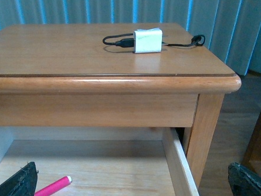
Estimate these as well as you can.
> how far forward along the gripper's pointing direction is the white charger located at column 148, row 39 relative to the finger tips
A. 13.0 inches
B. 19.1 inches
A
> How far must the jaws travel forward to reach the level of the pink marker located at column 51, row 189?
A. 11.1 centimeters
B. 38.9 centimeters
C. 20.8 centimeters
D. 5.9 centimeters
C
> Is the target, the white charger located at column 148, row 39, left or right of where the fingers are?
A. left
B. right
B
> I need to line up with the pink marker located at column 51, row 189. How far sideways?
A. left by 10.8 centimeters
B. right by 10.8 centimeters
A
